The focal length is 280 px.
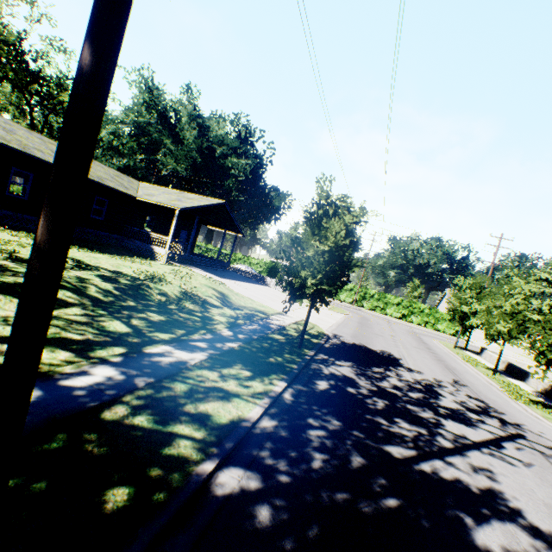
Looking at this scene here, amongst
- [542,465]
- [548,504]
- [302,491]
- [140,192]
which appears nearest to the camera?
[302,491]

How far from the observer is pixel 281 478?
4102 mm

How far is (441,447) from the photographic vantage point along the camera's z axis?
21.1ft

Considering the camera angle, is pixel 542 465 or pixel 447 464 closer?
pixel 447 464

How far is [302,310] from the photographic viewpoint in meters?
22.0

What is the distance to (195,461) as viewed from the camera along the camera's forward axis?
3.81 m

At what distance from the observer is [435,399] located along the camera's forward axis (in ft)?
31.8

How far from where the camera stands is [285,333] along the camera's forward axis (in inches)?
496

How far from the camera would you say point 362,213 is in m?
9.53

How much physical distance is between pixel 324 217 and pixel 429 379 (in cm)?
857

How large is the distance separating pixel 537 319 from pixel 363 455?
42.5ft

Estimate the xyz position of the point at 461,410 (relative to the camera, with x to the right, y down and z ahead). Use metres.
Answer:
(6.27, 4.54, 9.35)

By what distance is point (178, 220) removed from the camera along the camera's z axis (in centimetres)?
2891

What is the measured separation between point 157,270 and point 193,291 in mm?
2979

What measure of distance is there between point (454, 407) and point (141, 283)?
12967mm

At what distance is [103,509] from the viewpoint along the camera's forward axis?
2.84 meters

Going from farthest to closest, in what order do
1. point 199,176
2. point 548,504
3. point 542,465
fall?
point 199,176
point 542,465
point 548,504

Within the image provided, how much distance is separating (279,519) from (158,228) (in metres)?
26.9

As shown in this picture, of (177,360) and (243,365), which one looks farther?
(243,365)

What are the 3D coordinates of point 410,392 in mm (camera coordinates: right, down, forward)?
(4734, 4095, 9742)

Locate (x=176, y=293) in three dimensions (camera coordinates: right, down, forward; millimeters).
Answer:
(-4766, 846, 13203)

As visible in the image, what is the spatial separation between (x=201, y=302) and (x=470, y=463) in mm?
11307
